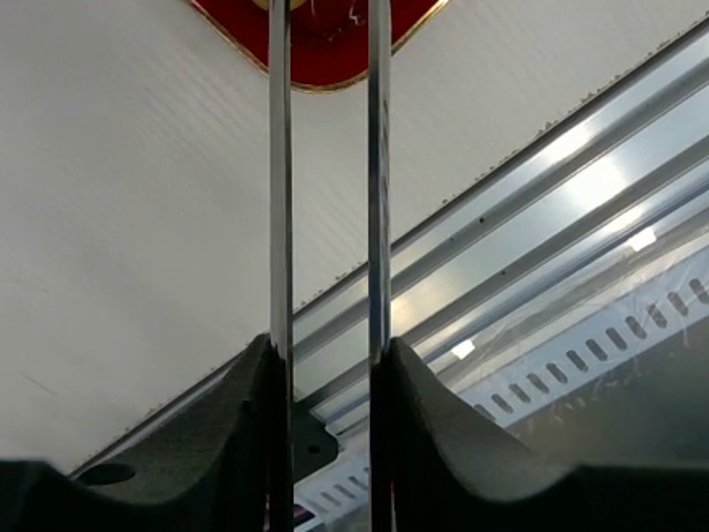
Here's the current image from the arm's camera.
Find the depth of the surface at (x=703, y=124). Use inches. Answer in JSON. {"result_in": 10.1}
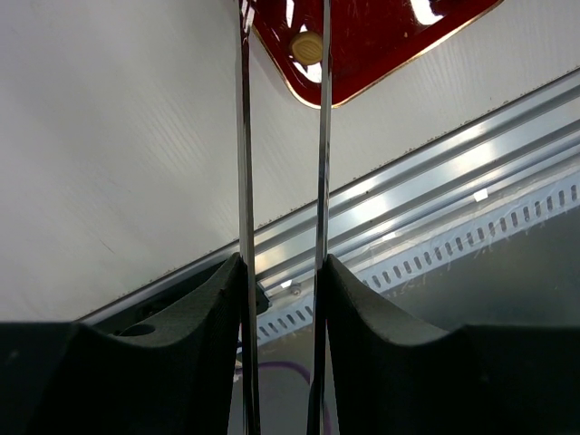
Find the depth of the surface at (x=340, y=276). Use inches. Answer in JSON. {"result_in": 4.5}
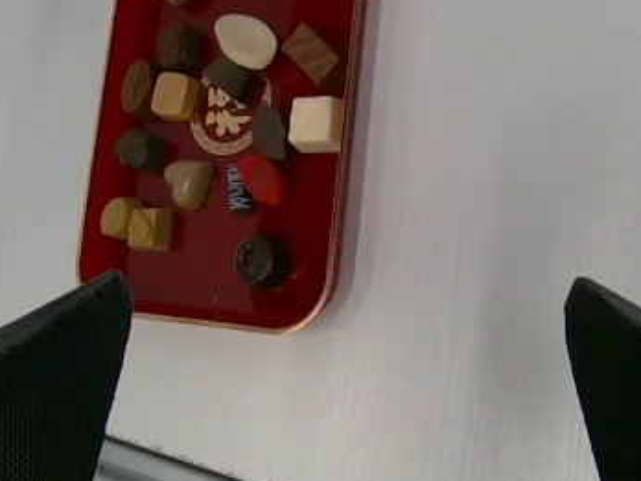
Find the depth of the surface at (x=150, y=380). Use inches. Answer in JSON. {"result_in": 16.1}
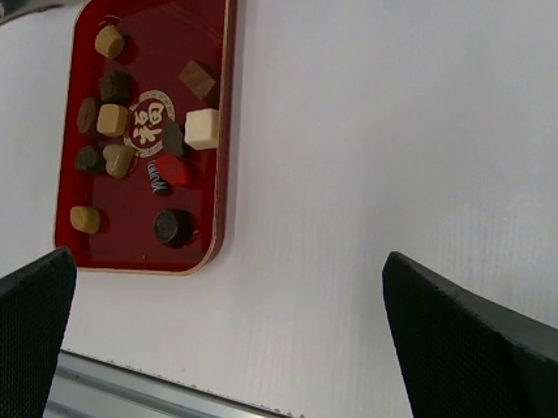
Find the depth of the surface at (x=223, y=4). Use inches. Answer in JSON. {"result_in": 15.1}
